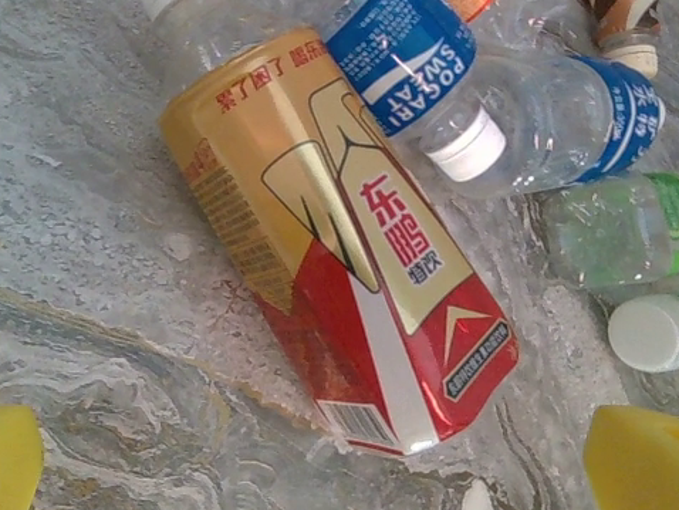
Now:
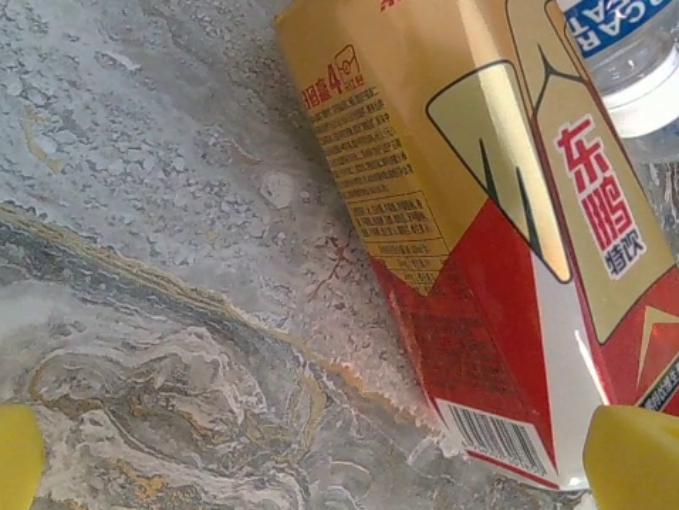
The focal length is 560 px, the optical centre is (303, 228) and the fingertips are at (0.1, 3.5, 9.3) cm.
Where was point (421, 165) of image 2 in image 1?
[264, 218]
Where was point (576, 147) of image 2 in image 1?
[375, 195]
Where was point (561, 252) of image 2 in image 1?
[370, 270]
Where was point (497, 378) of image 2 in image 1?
[344, 372]
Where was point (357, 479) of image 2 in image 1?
[262, 475]
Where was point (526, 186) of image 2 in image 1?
[337, 226]
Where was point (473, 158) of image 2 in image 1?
[299, 209]
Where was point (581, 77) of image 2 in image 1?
[377, 145]
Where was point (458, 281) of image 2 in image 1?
[304, 301]
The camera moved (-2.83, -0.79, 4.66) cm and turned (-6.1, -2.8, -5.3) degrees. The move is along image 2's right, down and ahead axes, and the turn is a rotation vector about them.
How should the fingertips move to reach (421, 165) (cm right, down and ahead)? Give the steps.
Same point in image 1: (264, 218)
Lens distortion: small
Corrected for the turn = (264, 218) rotated by (6.1, 2.8, 5.3) degrees = (295, 156)
Disparity in x = 295 - 421 = -126 px
Pixels from centre = 295 - 303 = -8 px
Depth = (focal length × move right - pixels from centre × move ahead) / disparity = (560 × (-2.83) - (-8) × 4.66) / (-126) = (-1584.8 - (-37.28)) / (-126) = -1547.52 / (-126) = 12.3 cm
Right of the camera = (x - centre x) × depth / focal length = (421 - 303) × 12.3 / 560 = 2.6 cm
Down from the camera = (y - centre y) × depth / focal length = (165 - 228) × 12.3 / 560 = -1.4 cm
From the fingertips = (right, down, depth) - fingertips = (2.6, -1.4, 12.3) - (0.1, 3.5, 9.3) = (2.5, -4.9, 3.0) cm
Between the fingers? no
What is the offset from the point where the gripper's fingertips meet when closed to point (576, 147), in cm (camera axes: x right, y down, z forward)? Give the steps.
Same point in image 1: (375, 195)
Lens distortion: small
Corrected for the turn = (375, 195) rotated by (6.1, 2.8, 5.3) degrees = (410, 142)
Disparity in x = 410 - 576 = -166 px
Pixels from centre = 410 - 303 = 107 px
Depth = (focal length × move right - pixels from centre × move ahead) / disparity = (560 × (-2.83) - 107 × 4.66) / (-166) = (-1584.8 - 498.62) / (-166) = -2083.42 / (-166) = 12.6 cm
Right of the camera = (x - centre x) × depth / focal length = (576 - 303) × 12.6 / 560 = 6.1 cm
Down from the camera = (y - centre y) × depth / focal length = (147 - 228) × 12.6 / 560 = -1.8 cm
From the fingertips = (right, down, depth) - fingertips = (6.1, -1.8, 12.6) - (0.1, 3.5, 9.3) = (6.0, -5.3, 3.3) cm
Between the fingers? no
